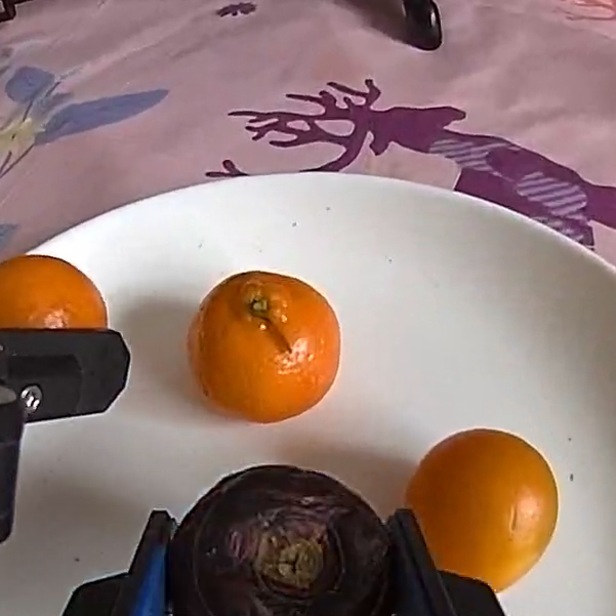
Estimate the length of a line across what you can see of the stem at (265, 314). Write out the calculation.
True size ≈ 1.6 cm
Edges: (251, 295), (290, 348)
Apparent size = √((290 - 251)² + (348 - 295)²) = 66 px
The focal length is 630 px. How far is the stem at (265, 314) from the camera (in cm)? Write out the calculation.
Distance = focal length × true size / apparent size = 630 × 1.6 / 66 = 15.3 cm
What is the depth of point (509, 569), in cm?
12.6
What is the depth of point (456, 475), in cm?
13.2
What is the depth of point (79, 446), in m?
0.18
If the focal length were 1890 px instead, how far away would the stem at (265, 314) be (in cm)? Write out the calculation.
Distance = focal length × true size / apparent size = 1890 × 1.6 / 66 = 45.8 cm
